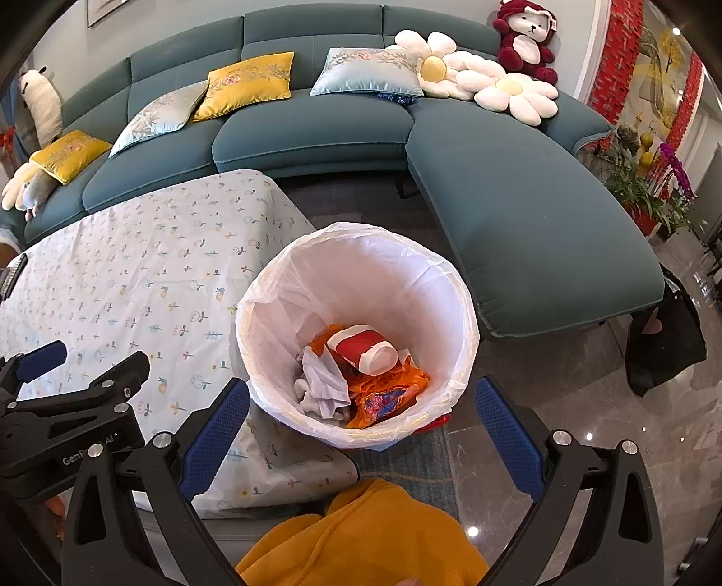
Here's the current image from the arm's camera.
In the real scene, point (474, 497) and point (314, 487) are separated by 52.4 centimetres, point to point.
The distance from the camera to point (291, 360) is 39.6 centimetres.
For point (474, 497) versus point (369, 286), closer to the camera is point (369, 286).
